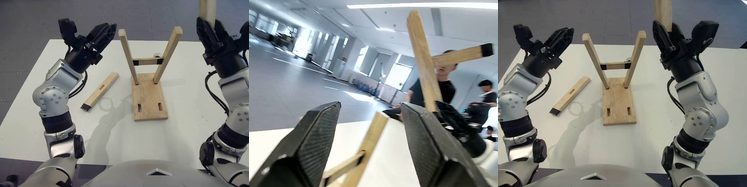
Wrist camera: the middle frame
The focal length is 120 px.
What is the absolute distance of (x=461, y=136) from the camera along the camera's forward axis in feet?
0.709

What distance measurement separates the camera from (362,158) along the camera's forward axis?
26.8 cm

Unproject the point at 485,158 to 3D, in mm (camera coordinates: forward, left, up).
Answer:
(225, -216, -113)

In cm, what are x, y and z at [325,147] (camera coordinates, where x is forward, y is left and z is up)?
(7.4, 3.0, -3.0)

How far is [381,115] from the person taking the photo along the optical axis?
0.272 metres

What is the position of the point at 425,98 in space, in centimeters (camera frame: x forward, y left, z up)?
(25.3, -11.2, 0.3)

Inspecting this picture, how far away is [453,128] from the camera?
218mm

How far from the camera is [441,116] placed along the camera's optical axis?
0.223 m

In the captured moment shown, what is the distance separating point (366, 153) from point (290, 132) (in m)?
0.239

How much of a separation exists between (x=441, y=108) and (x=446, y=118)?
21 mm

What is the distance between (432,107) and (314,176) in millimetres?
233

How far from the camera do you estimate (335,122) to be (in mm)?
93

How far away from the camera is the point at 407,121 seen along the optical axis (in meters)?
0.085

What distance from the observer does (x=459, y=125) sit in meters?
0.215

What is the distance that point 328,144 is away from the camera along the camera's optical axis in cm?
7.8

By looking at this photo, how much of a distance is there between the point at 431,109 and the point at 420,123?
196 mm
